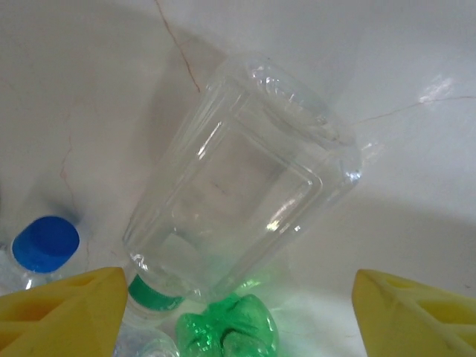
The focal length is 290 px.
The approach-axis offset between the TCP and the green bottle at (236, 326) is 0.04 m.
Lining up the fingers on the green bottle at (236, 326) means moving them 0.00 m left and 0.08 m down.
